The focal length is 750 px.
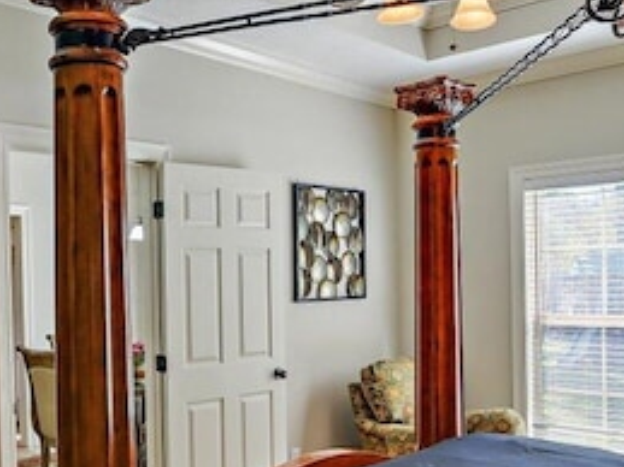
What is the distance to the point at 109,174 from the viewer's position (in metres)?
1.76

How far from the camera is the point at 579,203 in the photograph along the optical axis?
457cm

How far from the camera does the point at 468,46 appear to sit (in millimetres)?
4314

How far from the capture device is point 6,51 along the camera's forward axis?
3.03 meters

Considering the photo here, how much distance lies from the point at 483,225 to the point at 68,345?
3.54 meters

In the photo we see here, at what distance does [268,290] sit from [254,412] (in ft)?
2.23

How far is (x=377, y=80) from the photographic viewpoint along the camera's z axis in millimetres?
4802

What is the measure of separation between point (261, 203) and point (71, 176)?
2405 mm

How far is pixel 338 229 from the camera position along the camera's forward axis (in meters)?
4.78

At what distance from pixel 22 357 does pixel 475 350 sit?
3.03m

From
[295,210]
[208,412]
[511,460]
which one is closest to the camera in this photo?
[511,460]

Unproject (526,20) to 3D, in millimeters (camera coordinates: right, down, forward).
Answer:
(1077, -1081, 4158)

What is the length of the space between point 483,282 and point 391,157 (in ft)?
3.57

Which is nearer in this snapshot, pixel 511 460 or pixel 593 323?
pixel 511 460

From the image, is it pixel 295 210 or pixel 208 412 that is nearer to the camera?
pixel 208 412

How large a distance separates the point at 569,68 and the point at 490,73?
45cm

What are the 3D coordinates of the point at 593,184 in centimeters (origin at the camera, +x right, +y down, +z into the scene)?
(156, -26, 450)

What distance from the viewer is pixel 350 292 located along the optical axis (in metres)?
4.83

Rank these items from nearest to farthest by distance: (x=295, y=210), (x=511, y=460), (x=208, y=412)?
(x=511, y=460), (x=208, y=412), (x=295, y=210)

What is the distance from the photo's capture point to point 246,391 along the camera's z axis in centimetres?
393

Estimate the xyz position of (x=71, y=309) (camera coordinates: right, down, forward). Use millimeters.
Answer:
(-577, 182, 1715)

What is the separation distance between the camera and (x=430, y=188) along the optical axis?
2960 mm
